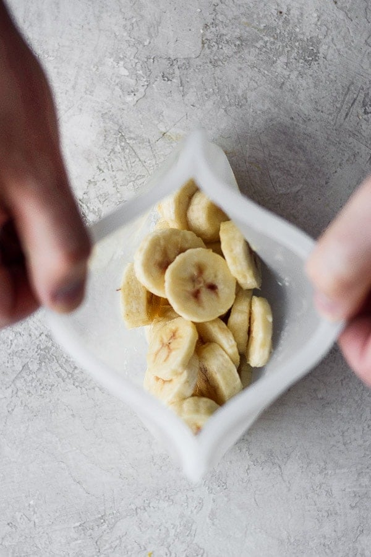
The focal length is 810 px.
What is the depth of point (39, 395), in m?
0.403
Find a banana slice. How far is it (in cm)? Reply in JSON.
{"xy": [260, 333], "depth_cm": 34.8}
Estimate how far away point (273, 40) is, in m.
0.388
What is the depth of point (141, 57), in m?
0.395
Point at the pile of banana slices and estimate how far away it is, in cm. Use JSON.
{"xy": [196, 306], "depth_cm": 34.8}
